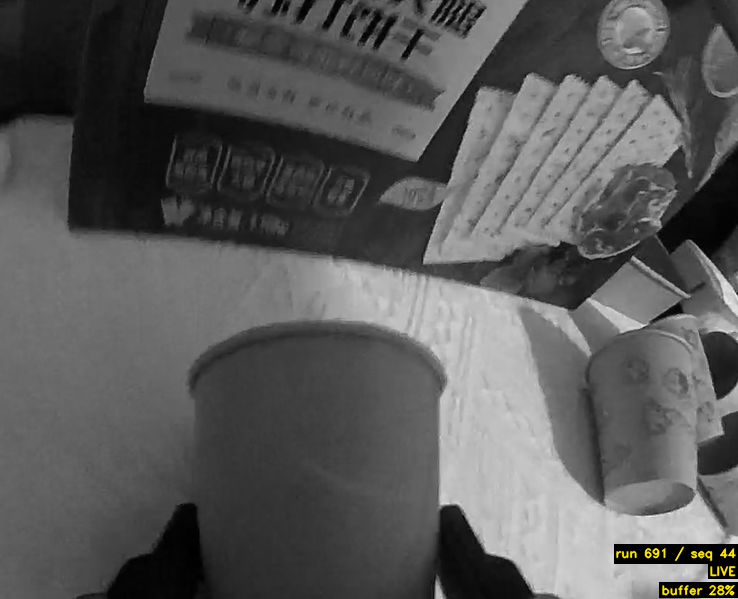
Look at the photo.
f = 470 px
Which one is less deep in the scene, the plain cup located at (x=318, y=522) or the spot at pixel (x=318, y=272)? The plain cup located at (x=318, y=522)
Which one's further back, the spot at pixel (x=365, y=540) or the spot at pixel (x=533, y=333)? The spot at pixel (x=533, y=333)
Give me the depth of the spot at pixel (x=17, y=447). 10.3 centimetres
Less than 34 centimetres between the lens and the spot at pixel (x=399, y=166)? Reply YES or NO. YES
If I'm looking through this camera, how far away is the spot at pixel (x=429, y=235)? 23.2 centimetres
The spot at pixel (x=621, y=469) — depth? 20.0 centimetres
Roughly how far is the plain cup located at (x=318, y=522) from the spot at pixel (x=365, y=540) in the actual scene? 1.0 centimetres
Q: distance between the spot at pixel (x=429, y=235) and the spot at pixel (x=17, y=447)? 19.8 centimetres
